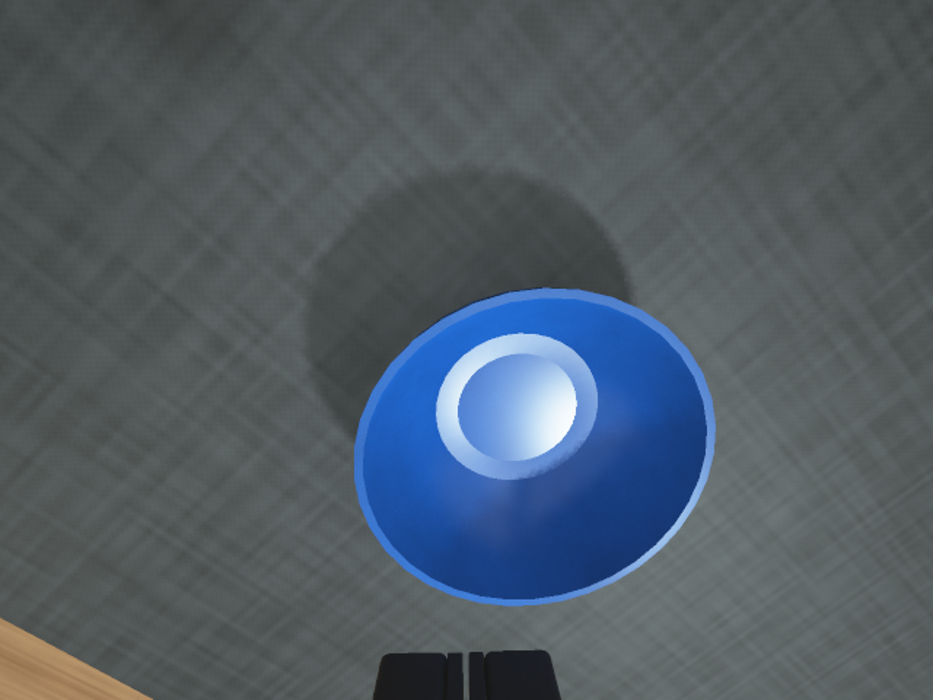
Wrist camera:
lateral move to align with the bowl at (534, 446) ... right 3.0 centimeters
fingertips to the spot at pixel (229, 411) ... left 9.0 centimeters, up 1.9 centimeters, forward 13.5 centimeters
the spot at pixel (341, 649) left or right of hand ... left
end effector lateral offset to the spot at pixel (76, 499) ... left 15.4 centimeters
